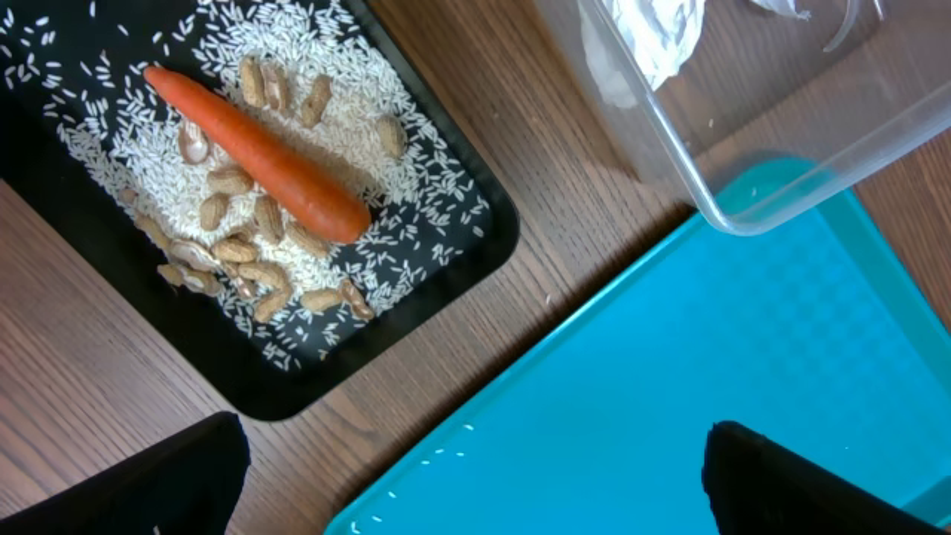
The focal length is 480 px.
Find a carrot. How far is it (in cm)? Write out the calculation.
Position in the image: (299, 183)
Edge pixels: (176, 73), (358, 237)
Span in the image = √((358 - 176)² + (237 - 73)²) = 245 px
Physical span ≈ 12.5 cm
Depth = focal length × physical span / span in the image = 480 × 12.5 / 245 = 24.5 cm
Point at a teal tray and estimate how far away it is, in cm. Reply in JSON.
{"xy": [770, 332], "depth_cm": 31.0}
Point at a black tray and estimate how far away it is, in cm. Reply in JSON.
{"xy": [269, 393], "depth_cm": 28.4}
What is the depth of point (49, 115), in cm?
25.4
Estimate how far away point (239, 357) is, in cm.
28.5
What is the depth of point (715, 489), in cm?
9.2
